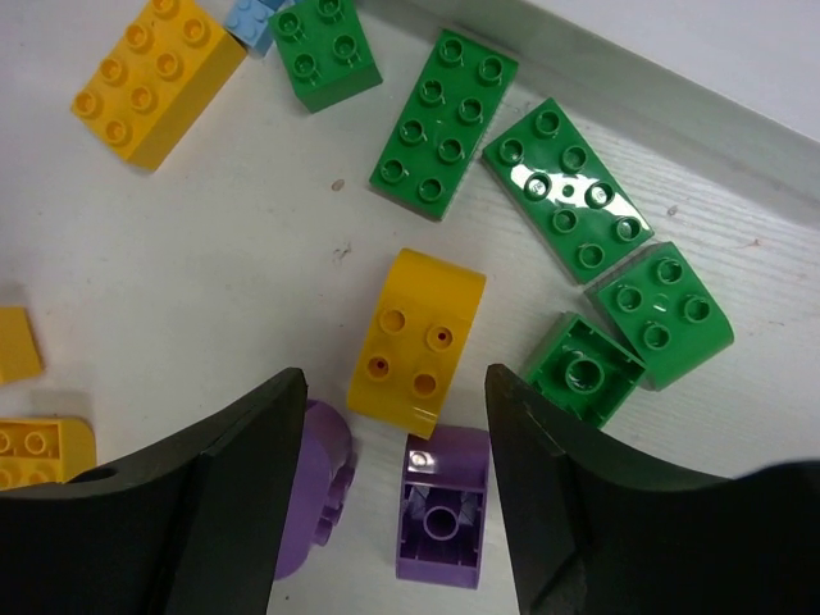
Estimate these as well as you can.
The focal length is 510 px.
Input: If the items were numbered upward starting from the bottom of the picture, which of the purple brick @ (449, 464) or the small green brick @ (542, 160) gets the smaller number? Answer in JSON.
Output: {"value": "the purple brick"}
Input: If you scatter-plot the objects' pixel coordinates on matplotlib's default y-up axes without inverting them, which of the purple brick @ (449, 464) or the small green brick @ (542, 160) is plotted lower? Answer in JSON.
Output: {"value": "the small green brick"}
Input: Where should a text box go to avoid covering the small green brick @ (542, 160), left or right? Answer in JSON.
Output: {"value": "left"}
